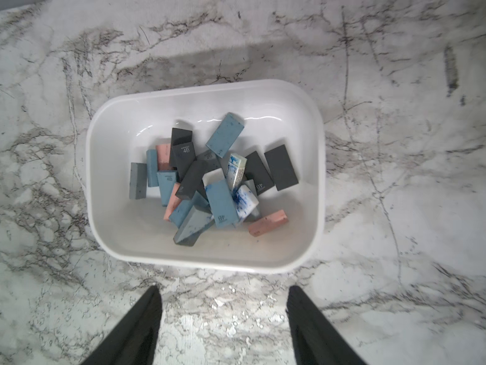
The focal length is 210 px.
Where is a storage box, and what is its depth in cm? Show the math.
Pixel: (193, 261)
Opposite edges: (85, 176), (325, 176)
Size in pixels = 325 − 85 = 240 px
Physical size ≈ 25.3 cm
Depth = focal length × physical size ÷ size in pixels = 210 × 25.3 ÷ 240 = 22.1 cm
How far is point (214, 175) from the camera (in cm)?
24.3
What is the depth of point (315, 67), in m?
0.244
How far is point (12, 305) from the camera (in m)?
0.355
